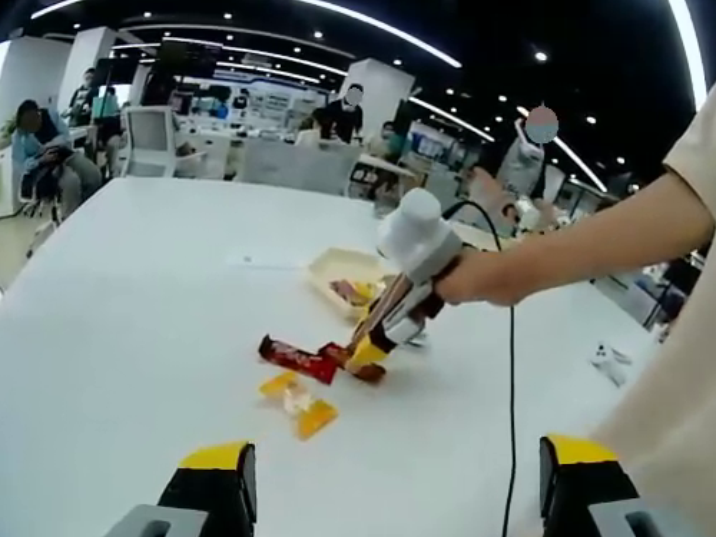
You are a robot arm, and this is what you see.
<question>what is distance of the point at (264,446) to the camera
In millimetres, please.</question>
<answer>241</answer>
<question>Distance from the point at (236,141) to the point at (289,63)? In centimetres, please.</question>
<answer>413.9</answer>
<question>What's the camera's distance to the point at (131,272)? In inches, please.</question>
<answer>15.8</answer>
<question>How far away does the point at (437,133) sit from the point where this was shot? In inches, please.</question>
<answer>209.2</answer>
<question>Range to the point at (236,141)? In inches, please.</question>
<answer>93.1</answer>
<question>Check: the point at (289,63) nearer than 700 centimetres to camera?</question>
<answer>Yep</answer>
